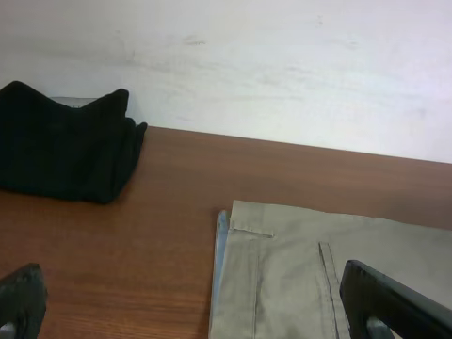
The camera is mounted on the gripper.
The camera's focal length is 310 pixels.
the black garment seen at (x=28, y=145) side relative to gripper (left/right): left
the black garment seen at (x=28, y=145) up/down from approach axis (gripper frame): down: 9.4 centimetres
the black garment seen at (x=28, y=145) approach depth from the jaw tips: 35.3 centimetres
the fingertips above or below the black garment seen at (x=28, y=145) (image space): below
